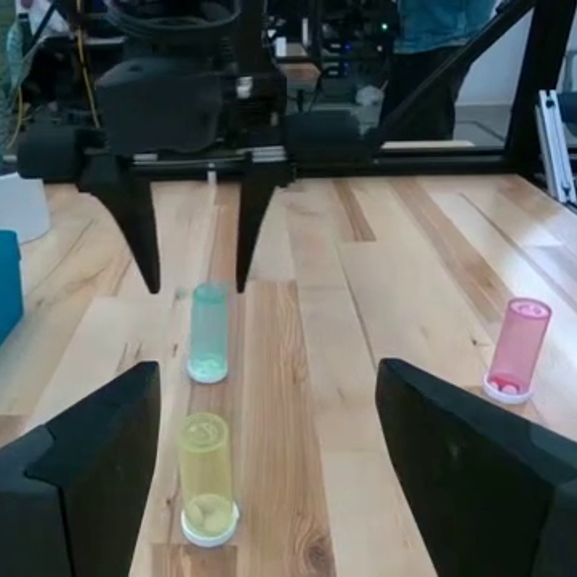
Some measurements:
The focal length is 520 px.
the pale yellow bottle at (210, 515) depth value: 24 cm.
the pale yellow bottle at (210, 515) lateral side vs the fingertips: Left.
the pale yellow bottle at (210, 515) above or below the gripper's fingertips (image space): Below.
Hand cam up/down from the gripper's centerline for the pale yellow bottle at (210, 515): Down.
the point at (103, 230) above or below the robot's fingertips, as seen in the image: Above.
